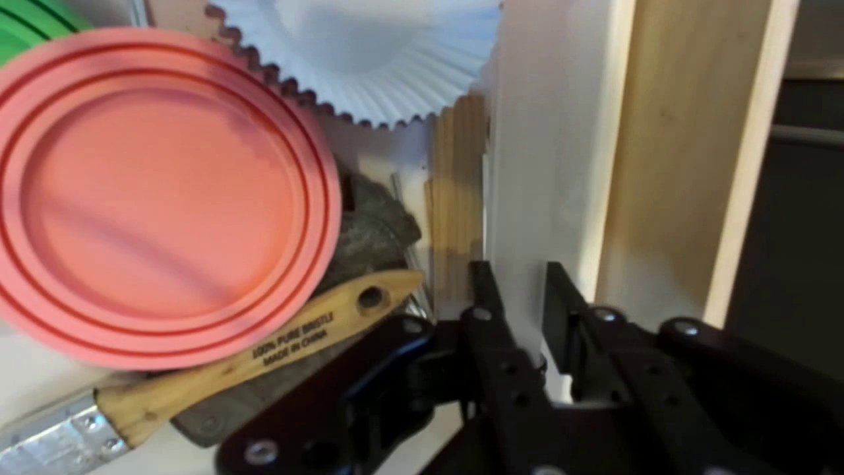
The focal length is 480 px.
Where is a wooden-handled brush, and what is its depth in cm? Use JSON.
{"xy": [263, 359], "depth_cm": 15.4}
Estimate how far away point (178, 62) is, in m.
0.126
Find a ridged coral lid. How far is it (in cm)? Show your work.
Pixel: (164, 198)
Edge pixels: (170, 31), (170, 369)
Size in the image = 369 − 31 = 338 px
Actual size ≈ 9.1 cm
Distance from the camera = focal length × actual size ÷ size in the image = 480 × 9.1 ÷ 338 = 12.9 cm
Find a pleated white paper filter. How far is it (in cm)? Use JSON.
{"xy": [370, 72], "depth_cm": 14.6}
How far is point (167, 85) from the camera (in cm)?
12.8
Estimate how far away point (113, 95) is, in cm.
12.4
